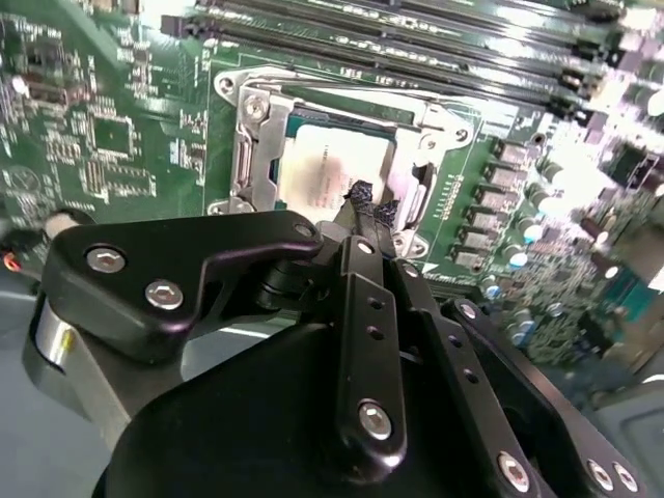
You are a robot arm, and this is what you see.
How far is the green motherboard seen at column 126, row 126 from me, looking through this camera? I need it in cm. about 16.6 centimeters
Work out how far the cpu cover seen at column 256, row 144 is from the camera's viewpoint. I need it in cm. about 16.5 centimeters
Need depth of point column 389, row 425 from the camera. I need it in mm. about 63 millimeters
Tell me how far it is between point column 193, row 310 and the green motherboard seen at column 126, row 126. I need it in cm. about 12.6 centimeters
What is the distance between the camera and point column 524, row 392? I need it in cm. about 9.7 centimeters
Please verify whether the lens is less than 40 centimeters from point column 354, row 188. yes
